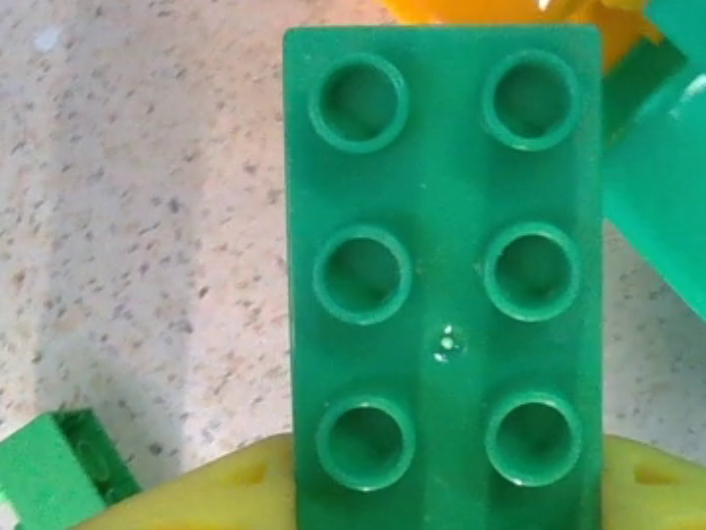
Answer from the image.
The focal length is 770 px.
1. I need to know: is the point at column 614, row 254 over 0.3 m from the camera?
no
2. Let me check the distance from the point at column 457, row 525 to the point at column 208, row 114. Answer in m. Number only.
0.201
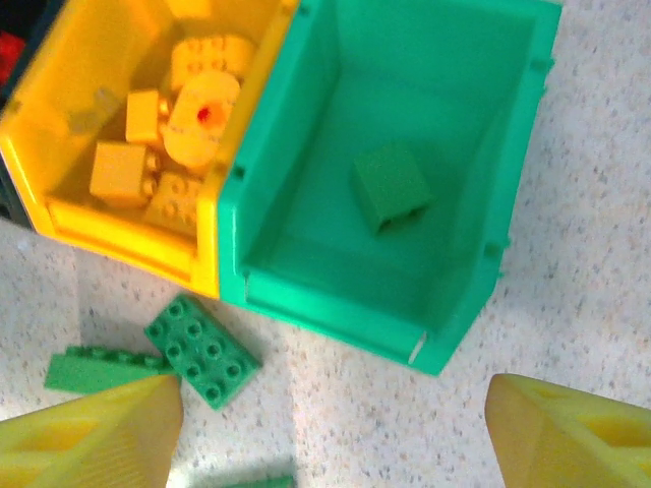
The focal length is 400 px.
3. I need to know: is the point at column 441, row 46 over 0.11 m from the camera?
yes
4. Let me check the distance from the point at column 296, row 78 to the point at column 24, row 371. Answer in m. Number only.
0.245
